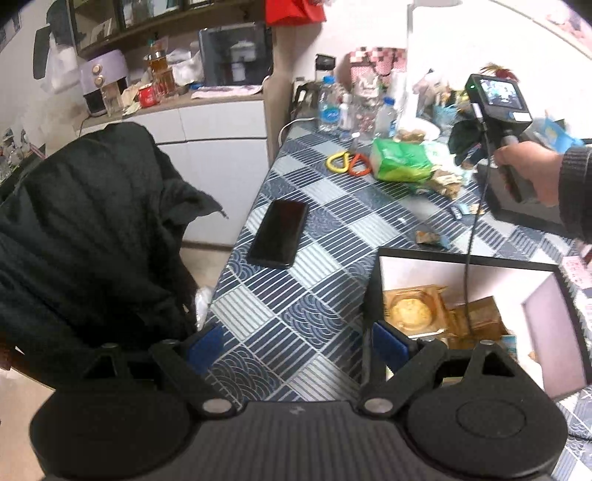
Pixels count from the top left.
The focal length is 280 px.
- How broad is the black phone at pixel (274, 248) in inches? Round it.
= 3
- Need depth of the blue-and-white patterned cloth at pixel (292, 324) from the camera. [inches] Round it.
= 15
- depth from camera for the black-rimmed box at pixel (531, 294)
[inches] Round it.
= 13
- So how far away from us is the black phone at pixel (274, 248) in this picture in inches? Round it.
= 18
